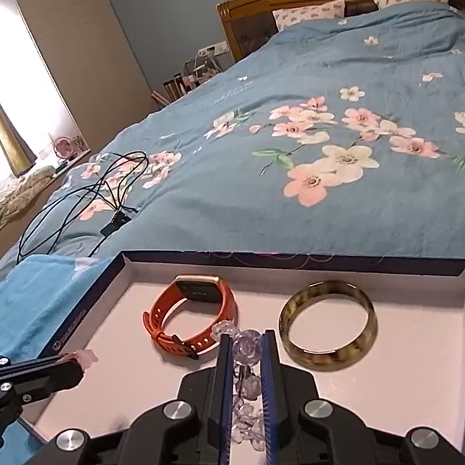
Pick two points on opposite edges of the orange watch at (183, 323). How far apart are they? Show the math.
Actual size ≈ 6.5 cm
Edge pixels: (161, 348), (223, 280)
Apparent size = √((223 − 161)² + (348 − 280)²) = 92 px
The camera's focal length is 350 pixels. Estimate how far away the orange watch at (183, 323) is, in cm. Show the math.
Distance = focal length × actual size ÷ apparent size = 350 × 6.5 ÷ 92 = 24.7 cm
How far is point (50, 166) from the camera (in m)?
2.086
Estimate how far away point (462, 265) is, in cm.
17.7
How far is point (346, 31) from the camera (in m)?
1.365
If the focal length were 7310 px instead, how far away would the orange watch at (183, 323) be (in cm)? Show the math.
Distance = focal length × actual size ÷ apparent size = 7310 × 6.5 ÷ 92 = 516.5 cm
